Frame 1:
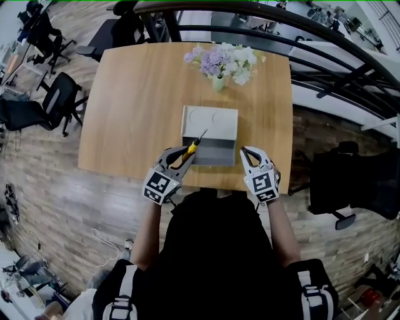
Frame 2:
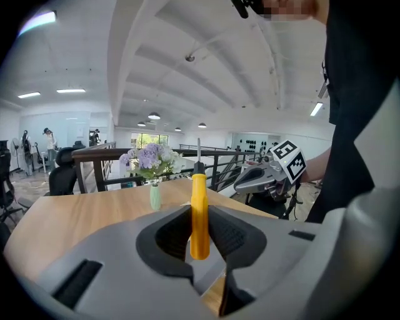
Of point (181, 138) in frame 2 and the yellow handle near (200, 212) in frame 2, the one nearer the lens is the yellow handle near (200, 212) in frame 2.
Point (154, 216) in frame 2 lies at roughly 7.5 cm from the camera.
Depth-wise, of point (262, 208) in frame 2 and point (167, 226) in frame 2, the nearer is point (167, 226) in frame 2.
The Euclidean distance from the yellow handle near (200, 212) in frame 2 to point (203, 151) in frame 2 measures 113.6 cm.
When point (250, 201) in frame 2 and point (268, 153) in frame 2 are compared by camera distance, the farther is point (250, 201) in frame 2.
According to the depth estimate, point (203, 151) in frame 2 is 122.8 cm from the camera.
